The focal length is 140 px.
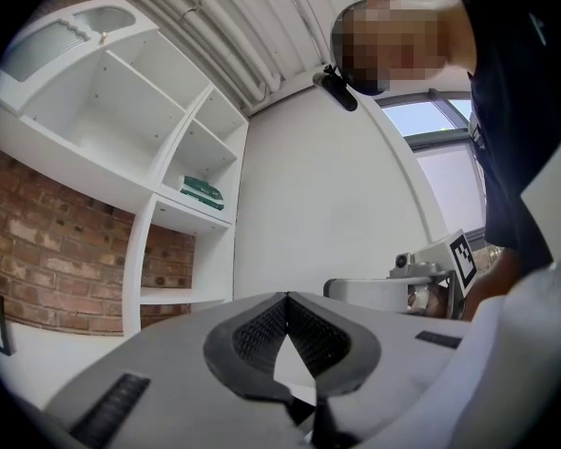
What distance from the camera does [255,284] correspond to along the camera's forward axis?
800mm

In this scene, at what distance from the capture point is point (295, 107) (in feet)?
3.822

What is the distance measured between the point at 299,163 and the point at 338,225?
0.509 metres

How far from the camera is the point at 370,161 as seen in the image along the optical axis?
2.237 ft

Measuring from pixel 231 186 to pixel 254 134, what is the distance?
1056 mm

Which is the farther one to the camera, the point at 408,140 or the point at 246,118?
the point at 246,118

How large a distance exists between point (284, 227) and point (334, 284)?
27.49 inches

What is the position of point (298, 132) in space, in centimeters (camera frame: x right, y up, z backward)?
(13.7, 73.6, -102.0)

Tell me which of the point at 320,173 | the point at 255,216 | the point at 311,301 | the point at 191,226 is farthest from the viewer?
the point at 255,216

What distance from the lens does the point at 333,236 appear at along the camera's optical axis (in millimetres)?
675

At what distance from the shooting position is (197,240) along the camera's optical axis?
611 millimetres

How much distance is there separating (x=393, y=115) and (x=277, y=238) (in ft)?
5.446

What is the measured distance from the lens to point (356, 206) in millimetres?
660

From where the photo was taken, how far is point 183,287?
0.585m

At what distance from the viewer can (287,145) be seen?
1.027 metres

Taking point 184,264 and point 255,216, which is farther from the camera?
point 255,216

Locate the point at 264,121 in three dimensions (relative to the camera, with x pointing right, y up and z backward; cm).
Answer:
(-17.6, 109.8, -132.0)

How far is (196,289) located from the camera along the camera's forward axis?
0.529 m

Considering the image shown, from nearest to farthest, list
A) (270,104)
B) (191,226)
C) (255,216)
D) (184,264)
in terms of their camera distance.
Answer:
(191,226) → (184,264) → (255,216) → (270,104)

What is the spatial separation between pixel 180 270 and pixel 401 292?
2.570ft

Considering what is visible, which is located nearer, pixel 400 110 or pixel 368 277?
pixel 368 277

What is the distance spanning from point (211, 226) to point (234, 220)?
91mm

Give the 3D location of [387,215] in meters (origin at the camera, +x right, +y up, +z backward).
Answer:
(0.501, 0.039, -0.575)
